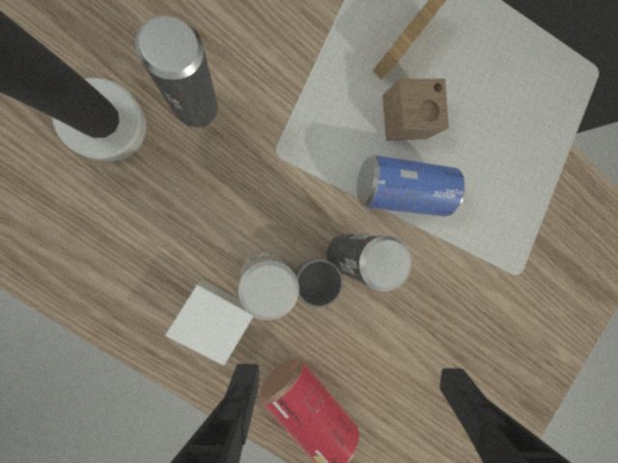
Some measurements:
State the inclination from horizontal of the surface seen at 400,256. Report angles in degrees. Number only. 0
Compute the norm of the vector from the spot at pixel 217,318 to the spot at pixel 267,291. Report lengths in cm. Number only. 11.7
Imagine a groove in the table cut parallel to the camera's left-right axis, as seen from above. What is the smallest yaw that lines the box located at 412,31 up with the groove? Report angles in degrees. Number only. 52
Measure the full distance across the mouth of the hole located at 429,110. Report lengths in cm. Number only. 2.8
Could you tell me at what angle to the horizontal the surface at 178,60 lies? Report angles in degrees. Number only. 0
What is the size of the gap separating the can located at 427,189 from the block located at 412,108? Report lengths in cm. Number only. 3.3
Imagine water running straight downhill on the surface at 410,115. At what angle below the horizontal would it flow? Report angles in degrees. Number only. 0
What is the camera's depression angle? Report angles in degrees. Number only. 79
